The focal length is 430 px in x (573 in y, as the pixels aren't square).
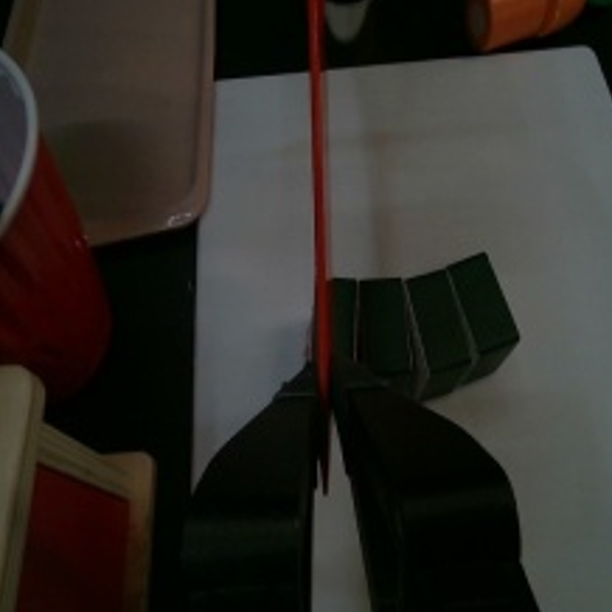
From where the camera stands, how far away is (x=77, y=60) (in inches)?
12.77

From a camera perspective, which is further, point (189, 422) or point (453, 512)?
point (189, 422)

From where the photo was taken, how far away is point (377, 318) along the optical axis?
0.20m

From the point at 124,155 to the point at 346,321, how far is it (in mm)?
185

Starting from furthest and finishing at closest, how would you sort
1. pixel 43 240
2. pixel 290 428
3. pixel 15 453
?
pixel 43 240
pixel 15 453
pixel 290 428

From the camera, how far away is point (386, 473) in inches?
3.12

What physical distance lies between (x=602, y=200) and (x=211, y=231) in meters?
0.24

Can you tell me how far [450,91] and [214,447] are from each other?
232 mm

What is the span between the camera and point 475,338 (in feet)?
0.63

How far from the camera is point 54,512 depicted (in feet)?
0.48

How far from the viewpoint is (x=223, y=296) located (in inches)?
9.89

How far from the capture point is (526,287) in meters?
0.24

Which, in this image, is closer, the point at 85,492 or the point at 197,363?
the point at 85,492

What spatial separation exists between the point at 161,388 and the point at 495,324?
0.563ft

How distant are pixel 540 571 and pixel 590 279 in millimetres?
126

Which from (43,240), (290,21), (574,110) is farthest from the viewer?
(290,21)

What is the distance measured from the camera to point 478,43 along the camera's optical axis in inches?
11.93

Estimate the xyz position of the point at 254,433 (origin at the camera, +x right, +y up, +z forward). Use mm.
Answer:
(-11, -21, 94)

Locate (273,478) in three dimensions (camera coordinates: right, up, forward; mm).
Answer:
(-6, -23, 78)

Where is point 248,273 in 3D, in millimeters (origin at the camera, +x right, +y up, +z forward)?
(-34, 14, 255)

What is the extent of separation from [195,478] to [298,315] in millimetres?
85

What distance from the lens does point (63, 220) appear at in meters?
0.18

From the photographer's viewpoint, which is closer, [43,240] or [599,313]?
[43,240]
